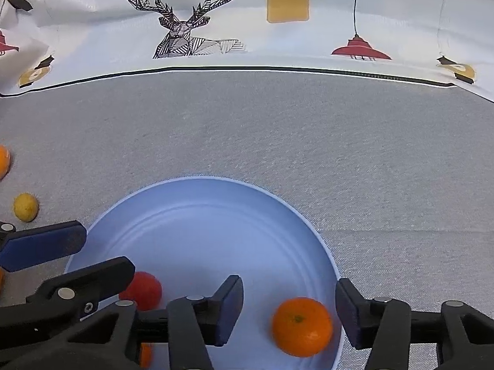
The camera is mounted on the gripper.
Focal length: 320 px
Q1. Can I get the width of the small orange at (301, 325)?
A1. Approx. 37 millimeters

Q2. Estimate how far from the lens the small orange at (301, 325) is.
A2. Approx. 182 millimeters

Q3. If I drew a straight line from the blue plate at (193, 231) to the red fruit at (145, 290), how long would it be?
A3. Approx. 64 millimeters

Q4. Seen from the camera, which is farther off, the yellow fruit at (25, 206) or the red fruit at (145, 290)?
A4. The yellow fruit

